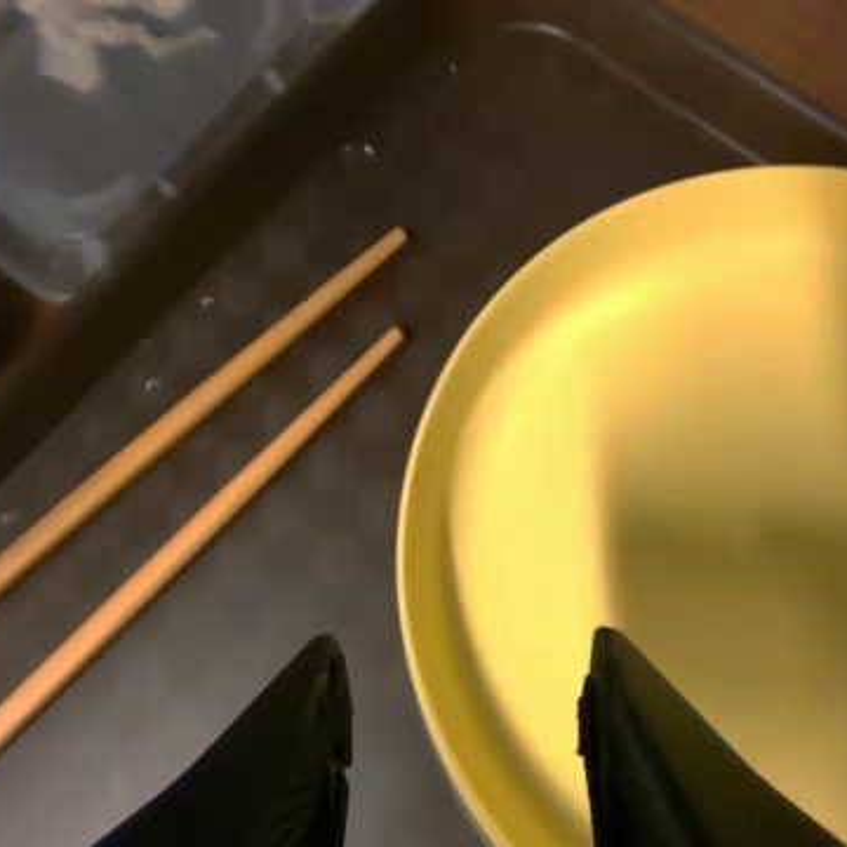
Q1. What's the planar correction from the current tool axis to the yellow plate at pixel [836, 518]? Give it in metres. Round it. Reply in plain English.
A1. Aligning the claw with the yellow plate at pixel [836, 518] in the gripper's frame takes 0.09 m to the right and 0.03 m down.

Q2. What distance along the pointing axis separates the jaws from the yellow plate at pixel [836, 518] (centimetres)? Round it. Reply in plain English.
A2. The approach-axis offset between the TCP and the yellow plate at pixel [836, 518] is 9 cm.

